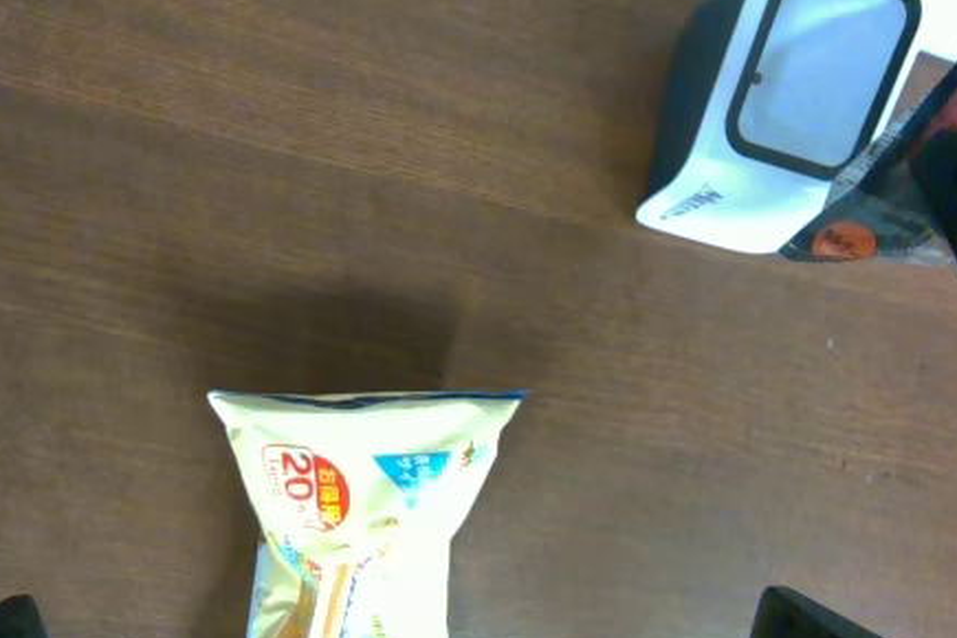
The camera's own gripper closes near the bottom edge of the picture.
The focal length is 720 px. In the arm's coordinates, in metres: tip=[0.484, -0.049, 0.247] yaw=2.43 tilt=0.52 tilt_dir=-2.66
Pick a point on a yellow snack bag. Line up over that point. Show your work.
Yellow snack bag: at (366, 465)
Spot straight below the gripper: (303, 478)
Offset right in the image ≈ 0.026 m
Offset up in the image ≈ 0.004 m
Image right, in the arm's axes = (cos(yaw), sin(yaw)) = (cos(2.43), sin(2.43)) = (-0.757, 0.653)
Image up, in the arm's axes = (-sin(yaw), cos(yaw)) = (-0.653, -0.757)
Move = offset right × image right + offset up × image up = 0.026 × (-0.757, 0.653) + 0.004 × (-0.653, -0.757) = (-0.022, 0.014) m
Target = tip + move = (0.484, -0.049) + (-0.022, 0.014) = (0.462, -0.035) m
Length of the move = √((-0.022)² + 0.014²) = 0.026 m
Lined up already (within 0.02 m)? 0.026 ≥ 0.02, so no
